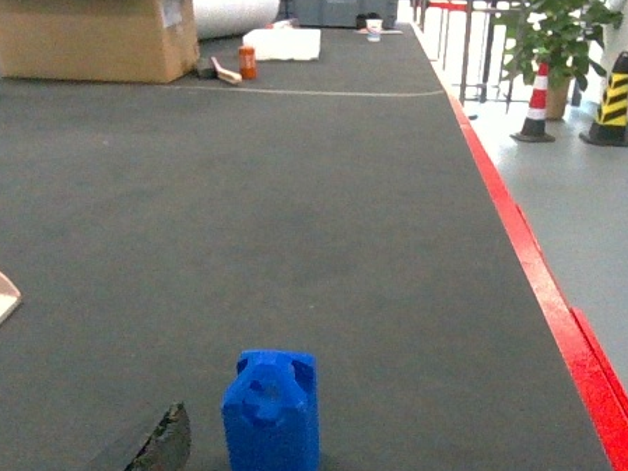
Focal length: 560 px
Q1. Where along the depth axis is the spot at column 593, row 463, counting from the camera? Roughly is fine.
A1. Approximately 34 cm.

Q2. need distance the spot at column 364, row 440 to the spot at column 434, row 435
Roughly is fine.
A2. Approximately 5 cm.

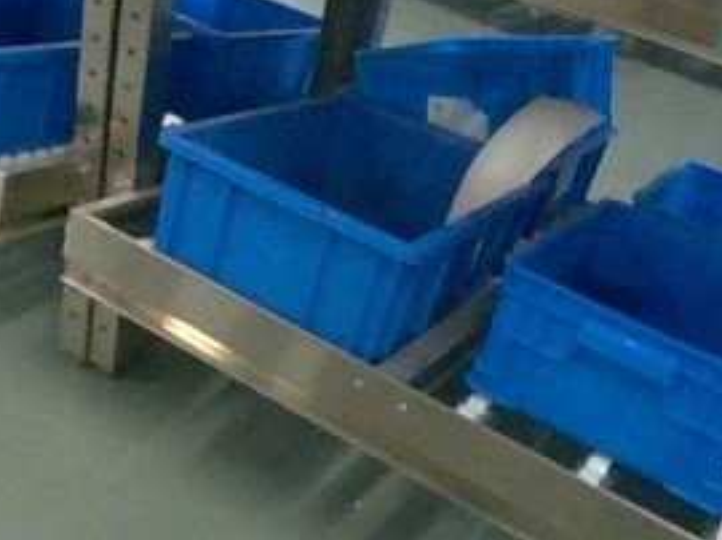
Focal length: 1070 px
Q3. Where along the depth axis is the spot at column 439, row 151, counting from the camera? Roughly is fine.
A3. Approximately 164 cm.

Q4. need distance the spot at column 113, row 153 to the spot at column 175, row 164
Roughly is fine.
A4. Approximately 23 cm.

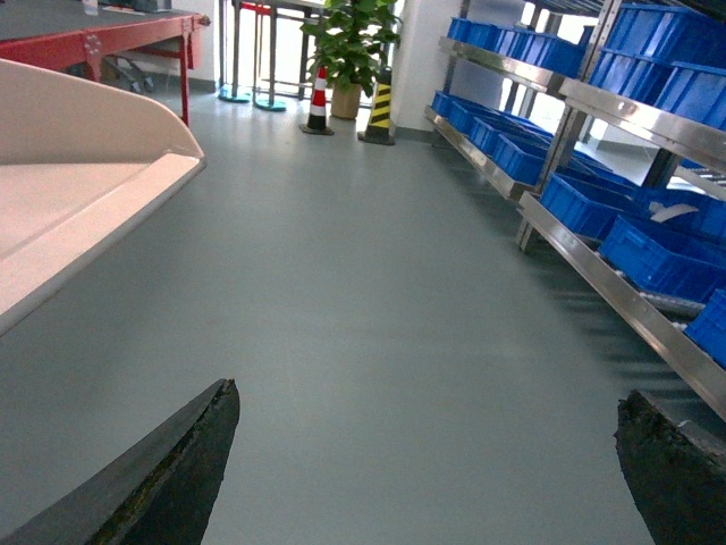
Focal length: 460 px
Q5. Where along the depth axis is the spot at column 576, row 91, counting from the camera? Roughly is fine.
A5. Approximately 200 cm.

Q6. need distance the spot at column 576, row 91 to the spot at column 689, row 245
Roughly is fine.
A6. Approximately 85 cm.

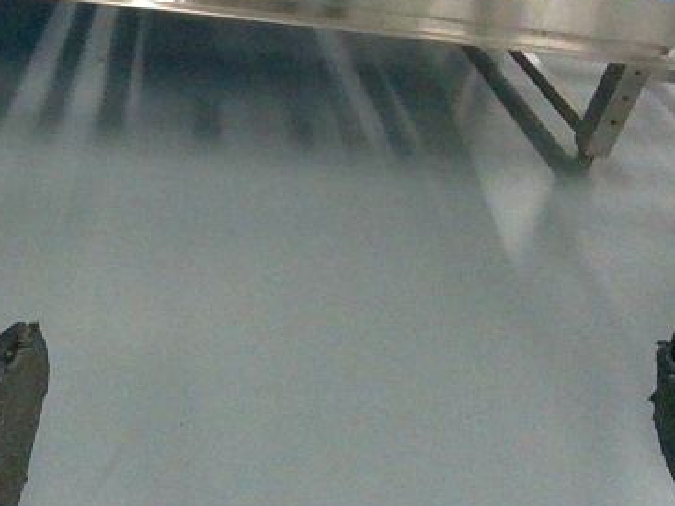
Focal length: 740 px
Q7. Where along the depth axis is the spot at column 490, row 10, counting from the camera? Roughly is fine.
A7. Approximately 104 cm.

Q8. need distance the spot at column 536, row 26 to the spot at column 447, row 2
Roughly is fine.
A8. Approximately 14 cm.

